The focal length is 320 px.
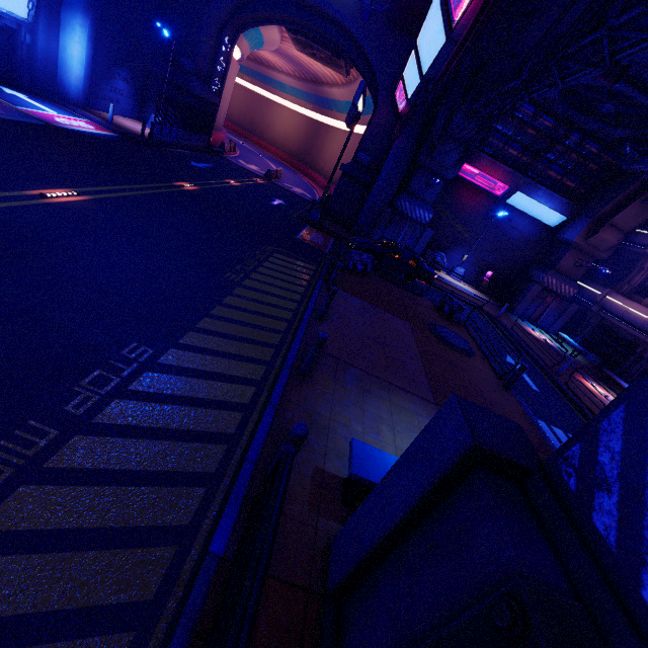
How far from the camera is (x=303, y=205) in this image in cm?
2670

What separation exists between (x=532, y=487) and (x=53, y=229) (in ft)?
33.5

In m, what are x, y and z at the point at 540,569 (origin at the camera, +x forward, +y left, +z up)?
(1.92, -1.28, -1.45)

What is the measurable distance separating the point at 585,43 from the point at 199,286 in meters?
12.6

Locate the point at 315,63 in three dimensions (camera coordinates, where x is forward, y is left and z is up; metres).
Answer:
(37.56, 1.00, 30.23)

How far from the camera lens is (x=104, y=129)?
60.6 feet

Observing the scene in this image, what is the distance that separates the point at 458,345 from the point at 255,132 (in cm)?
6074

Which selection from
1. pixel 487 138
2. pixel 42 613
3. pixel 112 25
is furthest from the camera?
pixel 487 138

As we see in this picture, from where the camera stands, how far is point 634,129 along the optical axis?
1666 centimetres

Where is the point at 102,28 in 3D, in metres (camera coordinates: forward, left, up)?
(18.83, 12.86, 17.15)

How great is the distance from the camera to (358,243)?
711 inches

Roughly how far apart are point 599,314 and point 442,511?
28433 mm

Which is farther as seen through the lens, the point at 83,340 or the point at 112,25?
the point at 112,25

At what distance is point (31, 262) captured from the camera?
21.0ft

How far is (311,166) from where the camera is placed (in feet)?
162

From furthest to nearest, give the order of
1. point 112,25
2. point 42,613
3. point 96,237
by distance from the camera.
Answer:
1. point 112,25
2. point 96,237
3. point 42,613

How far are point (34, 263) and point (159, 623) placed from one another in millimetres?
6717

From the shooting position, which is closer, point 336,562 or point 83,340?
point 336,562

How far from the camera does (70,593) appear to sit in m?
2.94

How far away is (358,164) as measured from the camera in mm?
24797

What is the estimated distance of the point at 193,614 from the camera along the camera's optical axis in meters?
3.04

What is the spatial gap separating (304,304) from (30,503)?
25.9 feet
